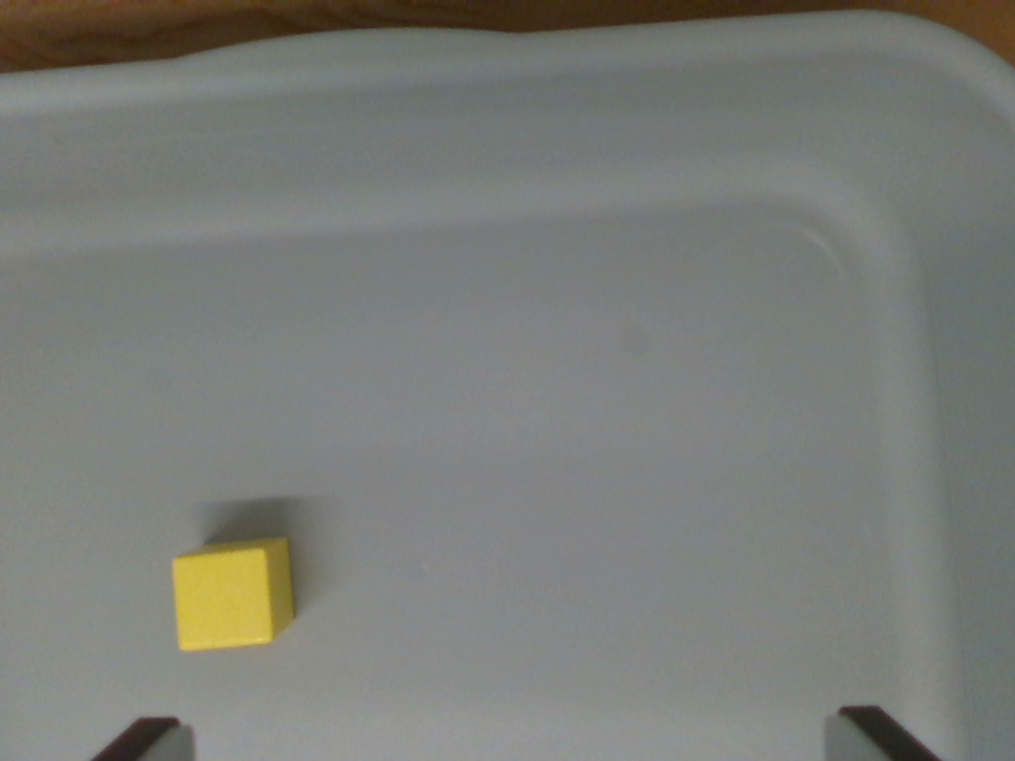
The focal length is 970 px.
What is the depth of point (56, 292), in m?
0.499
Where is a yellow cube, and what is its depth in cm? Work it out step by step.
Location: (233, 587)
Opposite edges: (176, 599), (291, 589)
Apparent span = √((291 - 176)² + (599 - 589)²) = 115 px
True span ≈ 5.6 cm
Depth = focal length × true span / apparent span = 970 × 5.6 / 115 = 47.2 cm
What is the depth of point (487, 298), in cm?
50.1
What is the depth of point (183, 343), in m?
0.499
